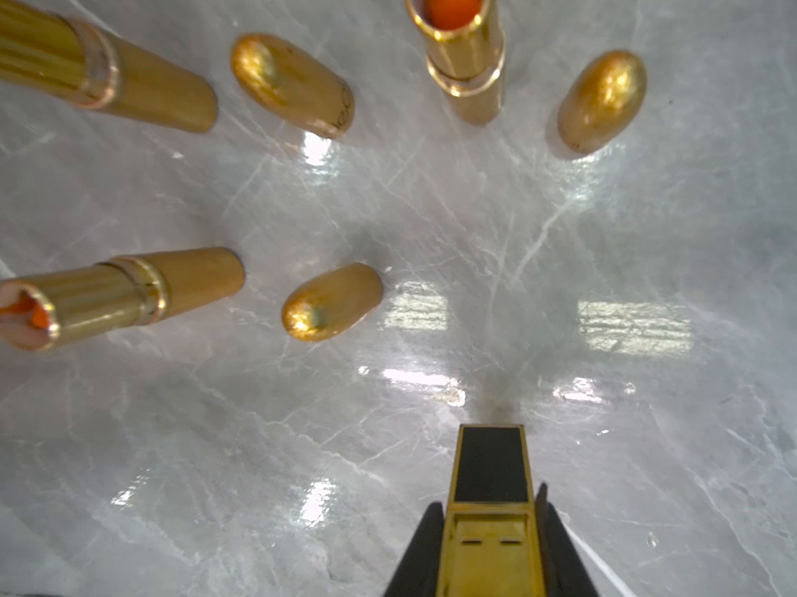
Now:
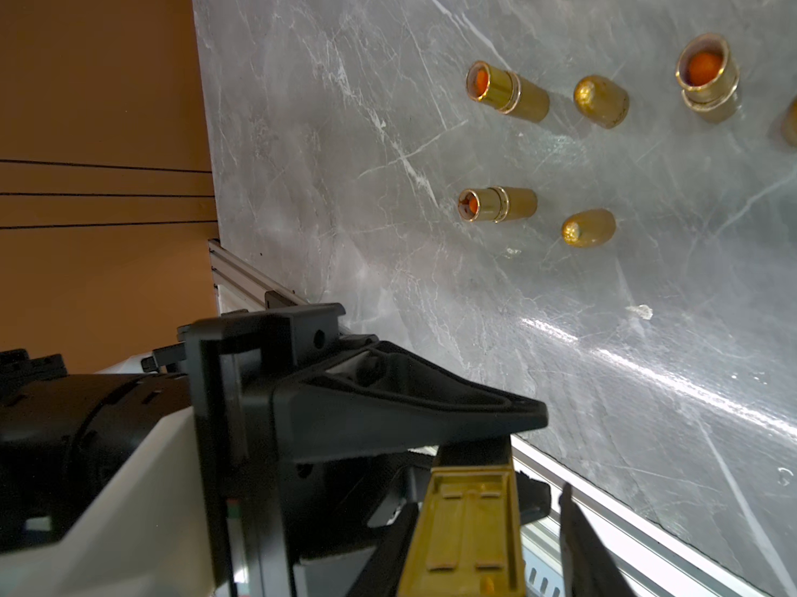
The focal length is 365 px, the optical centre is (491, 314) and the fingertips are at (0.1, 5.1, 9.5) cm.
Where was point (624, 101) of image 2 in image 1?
[343, 93]
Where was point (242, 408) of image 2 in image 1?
out of view
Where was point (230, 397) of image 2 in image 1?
out of view
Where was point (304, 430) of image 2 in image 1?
out of view
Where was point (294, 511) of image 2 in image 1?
out of view
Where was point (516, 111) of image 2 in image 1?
[133, 107]
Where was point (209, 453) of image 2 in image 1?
out of view
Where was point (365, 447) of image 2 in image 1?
out of view
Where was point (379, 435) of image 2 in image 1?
out of view
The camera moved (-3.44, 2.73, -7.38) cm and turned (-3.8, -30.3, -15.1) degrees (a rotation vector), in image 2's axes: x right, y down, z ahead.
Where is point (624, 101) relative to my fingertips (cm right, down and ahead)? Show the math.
Match in image 1: (343, 93)
Lens distortion: small, but non-square pixels can throw off triangulation
Depth ≈ 18.8 cm
Right of the camera ≈ 6.9 cm
Down from the camera ≈ -10.2 cm
From the fingertips = (right, down, depth) - fingertips = (6.9, -10.2, 18.8) - (0.1, 5.1, 9.5) = (6.8, -15.3, 9.3) cm
Would closing now pinch that exact spot? no
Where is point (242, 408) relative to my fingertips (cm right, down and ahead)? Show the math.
Match in image 1: out of view, so can't triangulate
Depth ≈ 10.3 cm
Right of the camera ≈ -7.0 cm
Down from the camera ≈ 2.5 cm
From the fingertips = (right, down, depth) - fingertips = (-7.0, 2.5, 10.3) - (0.1, 5.1, 9.5) = (-7.1, -2.6, 0.8) cm
Would closing now pinch that exact spot? no
